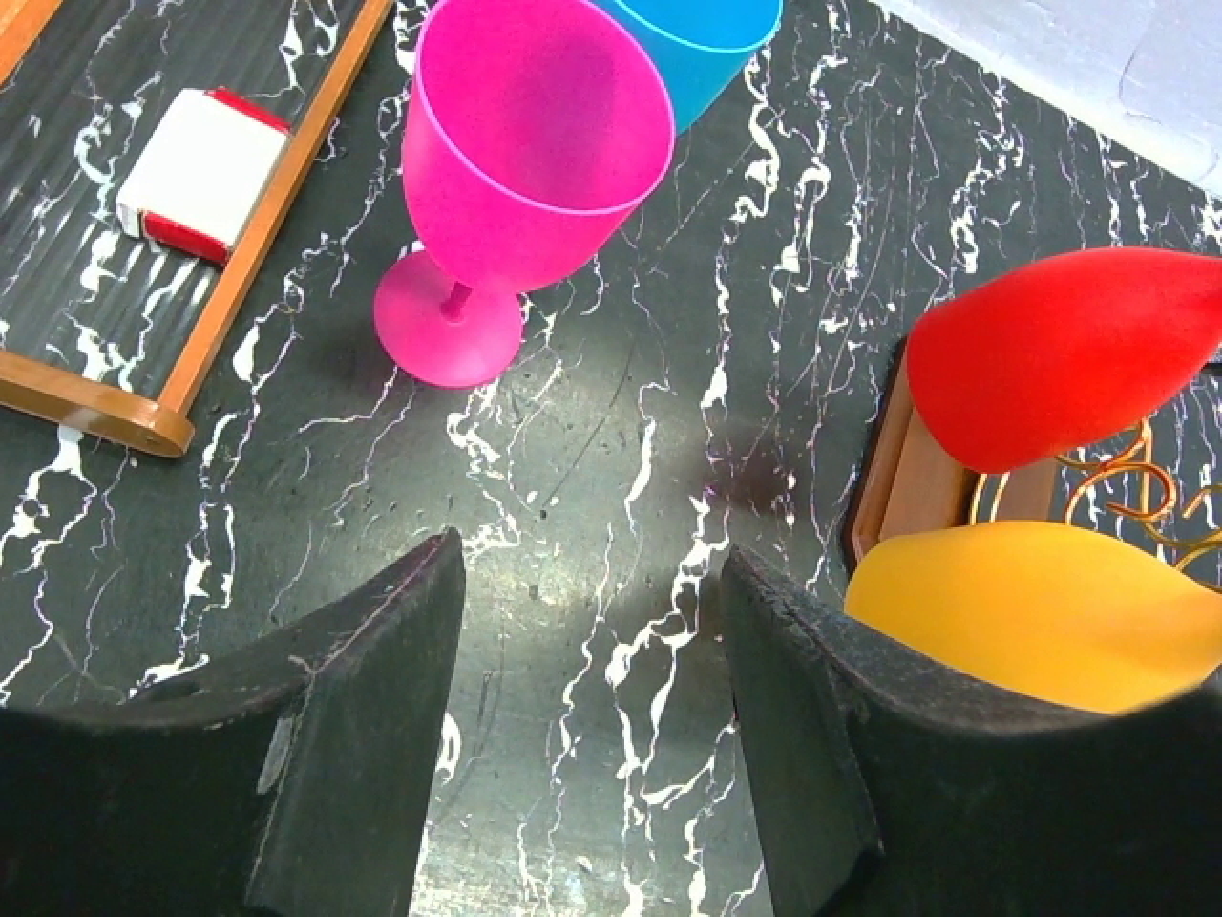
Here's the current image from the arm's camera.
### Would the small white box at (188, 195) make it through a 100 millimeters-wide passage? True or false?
True.

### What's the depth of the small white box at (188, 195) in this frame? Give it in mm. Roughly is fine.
321

